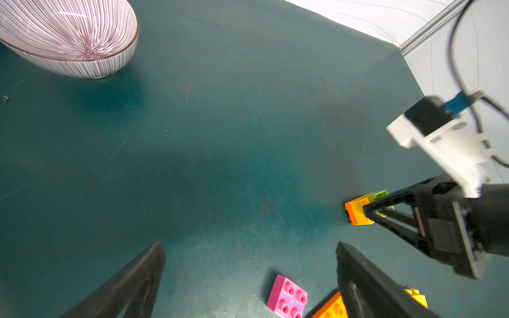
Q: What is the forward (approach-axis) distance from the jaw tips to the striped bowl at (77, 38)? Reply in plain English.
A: Roughly 178 mm ahead of the tips.
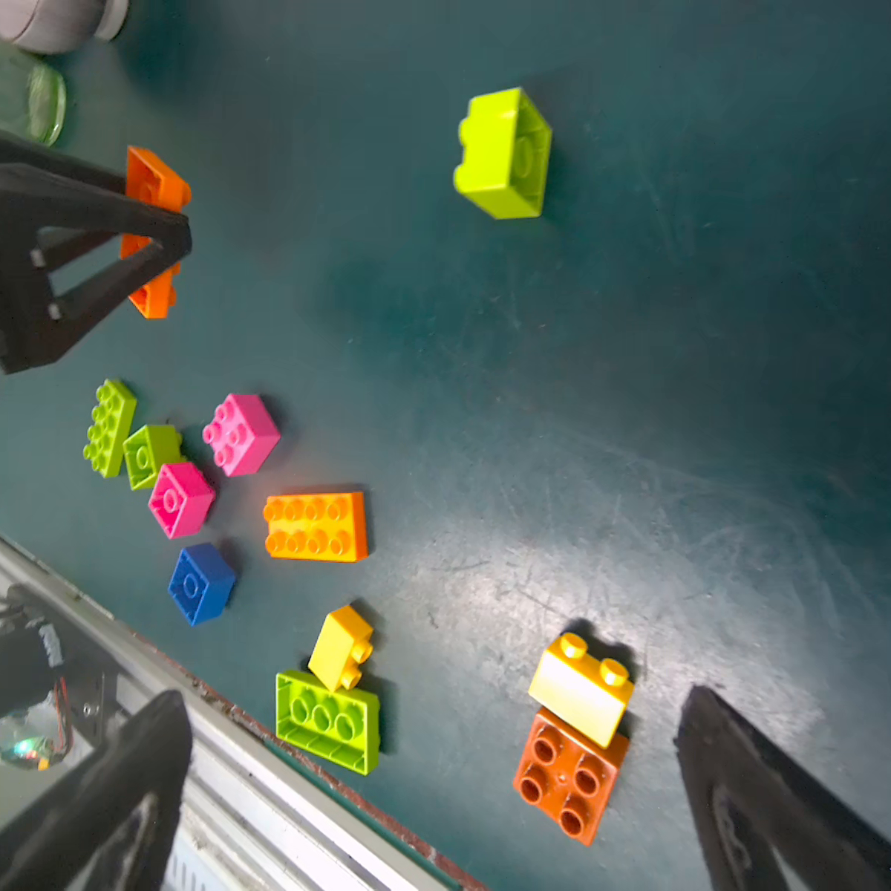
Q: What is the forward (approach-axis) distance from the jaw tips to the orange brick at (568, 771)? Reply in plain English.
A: Roughly 50 mm ahead of the tips.
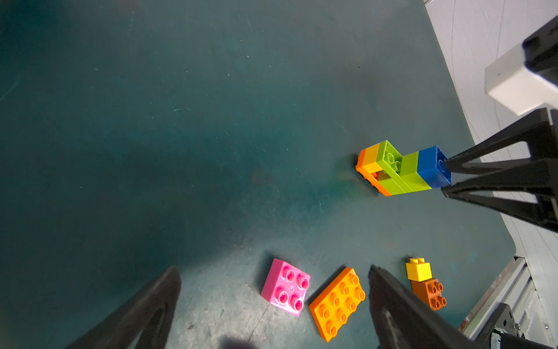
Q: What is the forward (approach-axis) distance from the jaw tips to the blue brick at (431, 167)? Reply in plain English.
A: Roughly 121 mm ahead of the tips.
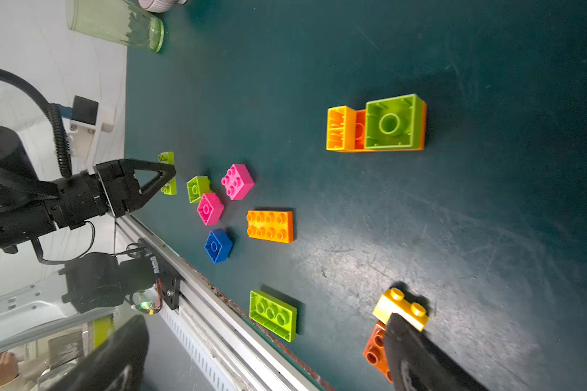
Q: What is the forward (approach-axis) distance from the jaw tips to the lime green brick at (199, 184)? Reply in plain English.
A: Roughly 270 mm ahead of the tips.
